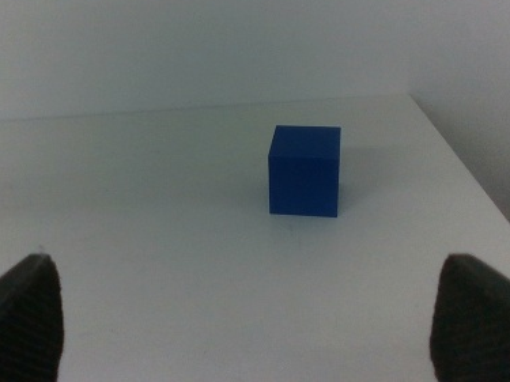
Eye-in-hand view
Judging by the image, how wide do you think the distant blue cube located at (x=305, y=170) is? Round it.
I'd say 5 centimeters.

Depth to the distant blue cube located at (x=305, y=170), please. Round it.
About 44 centimeters from the camera.

